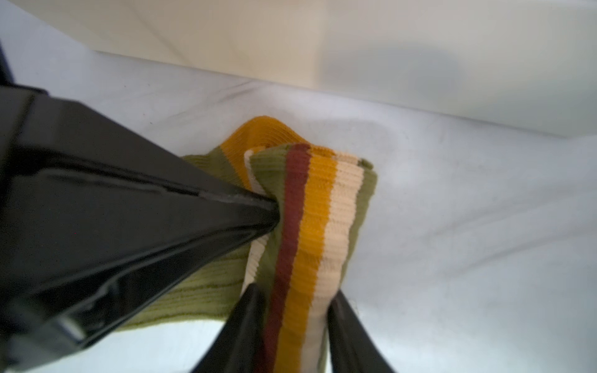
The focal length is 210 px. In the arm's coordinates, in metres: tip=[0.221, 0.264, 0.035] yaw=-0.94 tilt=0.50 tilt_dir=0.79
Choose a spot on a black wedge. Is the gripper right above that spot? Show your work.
Black wedge: pixel (273, 211)
Where the gripper would land: (288, 296)
Error right in the image ≈ -0.006 m
Error up in the image ≈ 0.036 m
Image right, in the arm's axes = (cos(yaw), sin(yaw)) = (cos(-0.94), sin(-0.94)) = (0.590, -0.808)
Image up, in the arm's axes = (-sin(yaw), cos(yaw)) = (0.808, 0.590)
Move = error right · image right + error up · image up = -0.006 · (0.590, -0.808) + 0.036 · (0.808, 0.590) = (0.026, 0.026) m
Goal = tip + move = (0.221, 0.264) + (0.026, 0.026) = (0.247, 0.290) m
Distance to move = √(0.026² + 0.026²) = 0.037 m
Lined up (within 0.02 m)? 0.037 ≥ 0.02, so no
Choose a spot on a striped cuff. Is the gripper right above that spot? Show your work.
Striped cuff: pixel (319, 210)
Where the gripper would land: (288, 296)
Error right in the image ≈ 0.013 m
Error up in the image ≈ 0.039 m
Image right, in the arm's axes = (cos(yaw), sin(yaw)) = (cos(-0.94), sin(-0.94)) = (0.590, -0.808)
Image up, in the arm's axes = (-sin(yaw), cos(yaw)) = (0.808, 0.590)
Move = error right · image right + error up · image up = 0.013 · (0.590, -0.808) + 0.039 · (0.808, 0.590) = (0.039, 0.013) m
Goal = tip + move = (0.221, 0.264) + (0.039, 0.013) = (0.260, 0.277) m
Distance to move = √(0.039² + 0.013²) = 0.041 m
Lined up (within 0.02 m)? 0.041 ≥ 0.02, so no
